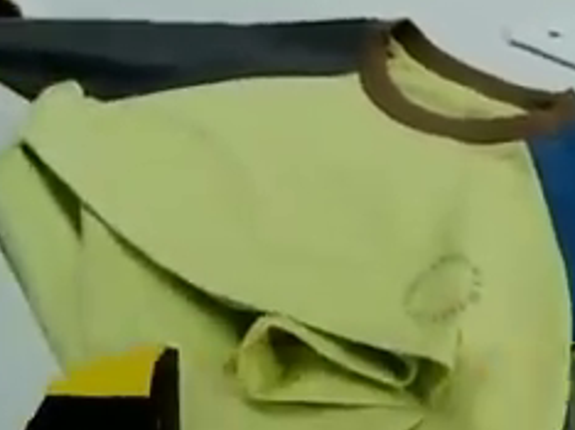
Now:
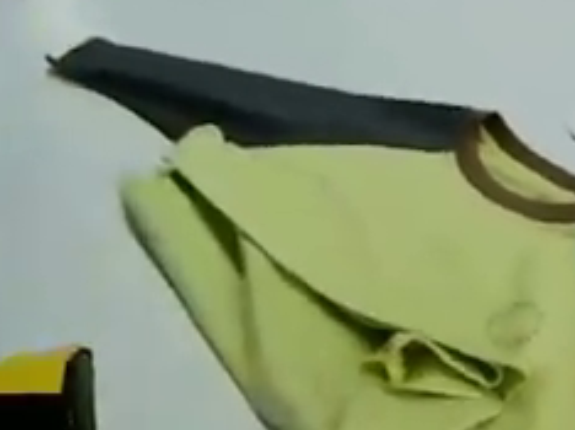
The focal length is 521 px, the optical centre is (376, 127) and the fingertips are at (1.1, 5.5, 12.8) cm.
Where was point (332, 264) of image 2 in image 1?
[196, 232]
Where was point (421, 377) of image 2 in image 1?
[298, 380]
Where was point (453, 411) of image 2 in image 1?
[348, 427]
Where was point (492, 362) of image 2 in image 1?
[398, 352]
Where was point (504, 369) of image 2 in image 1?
[417, 361]
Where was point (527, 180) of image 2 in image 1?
[451, 96]
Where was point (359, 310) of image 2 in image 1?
[213, 290]
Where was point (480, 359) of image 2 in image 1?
[381, 349]
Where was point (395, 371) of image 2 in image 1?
[252, 375]
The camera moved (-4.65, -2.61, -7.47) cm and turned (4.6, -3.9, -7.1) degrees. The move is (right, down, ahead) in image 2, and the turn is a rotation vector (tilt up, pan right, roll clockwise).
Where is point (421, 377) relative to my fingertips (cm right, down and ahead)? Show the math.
Match in image 1: (298, 380)
Lens distortion: too large to triangulate
Estimated depth ≈ 22.1 cm
Right of the camera ≈ 2.1 cm
Down from the camera ≈ 11.6 cm
From the fingertips = (right, down, depth) - fingertips = (2.1, 11.6, 22.1) - (1.1, 5.5, 12.8) = (1.0, 6.1, 9.3) cm
If I closed now, would that point be between the fingertips? no
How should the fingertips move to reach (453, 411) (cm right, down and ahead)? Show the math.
Match in image 1: (348, 427)
Lens distortion: too large to triangulate
Estimated depth ≈ 21.1 cm
Right of the camera ≈ 3.5 cm
Down from the camera ≈ 13.0 cm
From the fingertips = (right, down, depth) - fingertips = (3.5, 13.0, 21.1) - (1.1, 5.5, 12.8) = (2.4, 7.5, 8.3) cm
If I closed now, would that point be between the fingertips? no
